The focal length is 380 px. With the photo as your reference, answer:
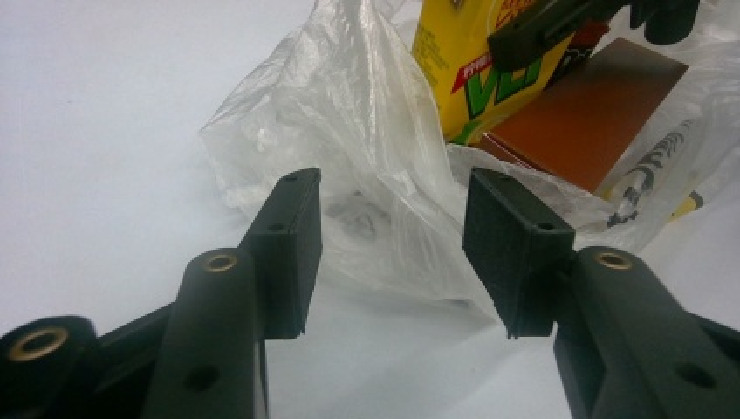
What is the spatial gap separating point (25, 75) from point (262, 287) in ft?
0.862

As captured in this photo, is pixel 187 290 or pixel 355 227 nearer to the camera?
pixel 187 290

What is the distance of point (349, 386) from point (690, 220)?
232 millimetres

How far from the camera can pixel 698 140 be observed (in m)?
0.212

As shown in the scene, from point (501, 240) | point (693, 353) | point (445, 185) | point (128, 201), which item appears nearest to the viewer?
point (693, 353)

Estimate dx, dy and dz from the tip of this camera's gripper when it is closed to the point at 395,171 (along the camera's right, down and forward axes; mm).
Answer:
(4, -9, 24)

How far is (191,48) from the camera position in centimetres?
28.2

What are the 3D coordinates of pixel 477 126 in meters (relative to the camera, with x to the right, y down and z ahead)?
(0.053, -0.041, 0.188)

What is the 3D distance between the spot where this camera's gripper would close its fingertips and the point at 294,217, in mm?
33

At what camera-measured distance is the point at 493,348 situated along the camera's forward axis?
0.158 metres

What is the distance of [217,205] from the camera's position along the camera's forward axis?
188mm

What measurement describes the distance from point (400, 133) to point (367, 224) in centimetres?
6.1

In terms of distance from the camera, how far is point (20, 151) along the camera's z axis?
0.630 ft

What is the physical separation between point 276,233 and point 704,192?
0.865 feet

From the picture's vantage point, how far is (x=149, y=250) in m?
0.166

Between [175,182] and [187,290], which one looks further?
[175,182]

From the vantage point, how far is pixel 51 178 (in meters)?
0.184

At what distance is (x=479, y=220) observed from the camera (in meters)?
0.096

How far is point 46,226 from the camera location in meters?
0.166

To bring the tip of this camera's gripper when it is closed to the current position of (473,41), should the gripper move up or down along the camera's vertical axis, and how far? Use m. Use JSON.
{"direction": "up", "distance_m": 0.065}

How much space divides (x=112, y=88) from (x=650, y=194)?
300 mm

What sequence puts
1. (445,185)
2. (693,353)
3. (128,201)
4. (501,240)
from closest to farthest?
(693,353), (501,240), (445,185), (128,201)

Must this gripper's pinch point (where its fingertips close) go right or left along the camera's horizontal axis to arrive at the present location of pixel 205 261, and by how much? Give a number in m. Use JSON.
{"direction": "left", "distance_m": 0.038}

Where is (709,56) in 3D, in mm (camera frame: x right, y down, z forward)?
(242, -109, 268)

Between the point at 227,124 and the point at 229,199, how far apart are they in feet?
0.118

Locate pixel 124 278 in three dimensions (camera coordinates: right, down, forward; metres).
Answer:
(-0.101, 0.028, 0.156)
